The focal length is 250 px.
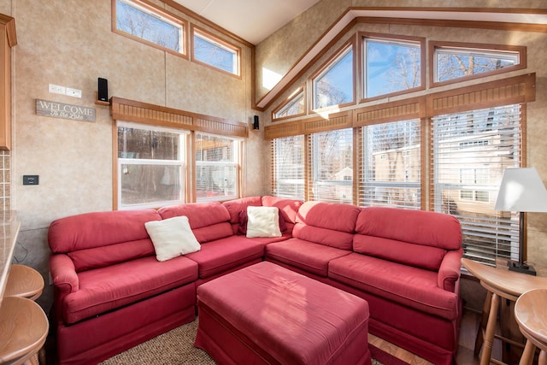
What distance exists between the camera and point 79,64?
2.72 meters

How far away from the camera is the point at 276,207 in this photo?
3.89 m

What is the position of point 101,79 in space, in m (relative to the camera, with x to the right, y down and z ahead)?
(-1.94, -1.16, 2.79)

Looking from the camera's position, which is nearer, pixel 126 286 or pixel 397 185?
pixel 126 286

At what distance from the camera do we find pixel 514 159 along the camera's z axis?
2381 millimetres

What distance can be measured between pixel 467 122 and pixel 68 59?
4.31 m

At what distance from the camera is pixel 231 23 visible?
3928mm

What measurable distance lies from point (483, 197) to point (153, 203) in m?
3.90

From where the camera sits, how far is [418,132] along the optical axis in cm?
297

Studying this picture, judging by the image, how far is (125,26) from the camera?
10.1 feet

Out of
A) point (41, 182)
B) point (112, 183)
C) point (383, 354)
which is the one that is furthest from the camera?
point (112, 183)

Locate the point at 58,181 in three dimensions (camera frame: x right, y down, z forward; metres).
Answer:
(-2.27, -0.01, 2.62)

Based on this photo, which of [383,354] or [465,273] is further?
[465,273]

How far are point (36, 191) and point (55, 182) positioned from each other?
0.17 m

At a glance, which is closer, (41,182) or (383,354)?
(383,354)

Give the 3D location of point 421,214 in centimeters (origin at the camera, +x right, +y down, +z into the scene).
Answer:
(159, 35, 266)

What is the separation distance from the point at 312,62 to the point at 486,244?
131 inches

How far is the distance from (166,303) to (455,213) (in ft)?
10.2

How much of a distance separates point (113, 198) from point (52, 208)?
1.81 feet

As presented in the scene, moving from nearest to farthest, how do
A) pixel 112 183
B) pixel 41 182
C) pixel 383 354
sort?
1. pixel 383 354
2. pixel 41 182
3. pixel 112 183

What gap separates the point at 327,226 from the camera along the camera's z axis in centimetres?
327

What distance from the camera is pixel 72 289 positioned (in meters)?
1.87

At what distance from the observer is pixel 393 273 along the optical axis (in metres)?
2.29
